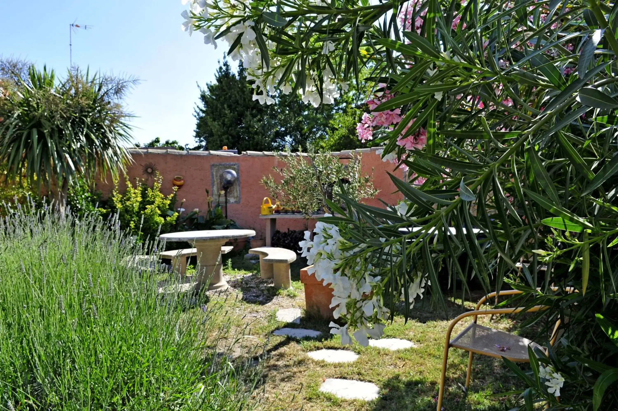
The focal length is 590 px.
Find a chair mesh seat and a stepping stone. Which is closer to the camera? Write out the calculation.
Chair mesh seat: at (494, 342), depth ≈ 344.0 cm
Stepping stone: at (350, 389), depth ≈ 386.1 cm
Compare the depths: 344.0 < 386.1
Answer: chair mesh seat
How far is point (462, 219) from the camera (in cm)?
201.2
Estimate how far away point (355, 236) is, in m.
2.06
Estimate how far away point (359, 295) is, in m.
2.12
